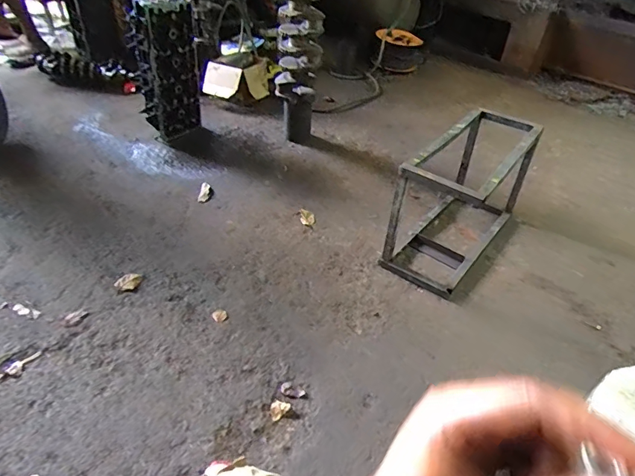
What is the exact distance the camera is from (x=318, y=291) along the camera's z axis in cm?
123.9

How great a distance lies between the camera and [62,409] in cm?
92.6

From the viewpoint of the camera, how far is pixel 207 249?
129.3 cm

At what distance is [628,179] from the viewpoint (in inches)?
72.07

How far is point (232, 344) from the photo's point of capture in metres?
1.09

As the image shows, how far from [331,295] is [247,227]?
36.4cm

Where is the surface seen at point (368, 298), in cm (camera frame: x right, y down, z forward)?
(14.3, 17.0, 123.5)

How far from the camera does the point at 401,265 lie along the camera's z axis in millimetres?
1318

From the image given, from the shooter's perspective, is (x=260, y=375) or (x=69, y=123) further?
(x=69, y=123)

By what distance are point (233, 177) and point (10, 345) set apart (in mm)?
857

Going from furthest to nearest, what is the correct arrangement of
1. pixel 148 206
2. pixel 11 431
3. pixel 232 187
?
pixel 232 187 > pixel 148 206 > pixel 11 431

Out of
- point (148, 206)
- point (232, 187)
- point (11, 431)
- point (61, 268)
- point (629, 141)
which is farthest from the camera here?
point (629, 141)

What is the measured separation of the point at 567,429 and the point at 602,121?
2551 millimetres

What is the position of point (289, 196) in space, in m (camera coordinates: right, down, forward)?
(-0.097, -0.142, 1.528)

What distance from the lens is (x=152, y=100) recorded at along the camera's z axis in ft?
5.70

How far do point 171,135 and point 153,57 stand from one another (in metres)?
0.30

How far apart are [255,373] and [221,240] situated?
0.45 metres

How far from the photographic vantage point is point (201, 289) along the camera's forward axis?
1196 millimetres

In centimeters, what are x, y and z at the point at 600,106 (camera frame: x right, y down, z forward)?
(151.0, -69.9, 229.8)

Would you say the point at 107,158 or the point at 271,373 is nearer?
the point at 271,373

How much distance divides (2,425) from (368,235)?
3.361 ft

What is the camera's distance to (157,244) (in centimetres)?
129.9

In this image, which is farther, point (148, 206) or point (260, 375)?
point (148, 206)
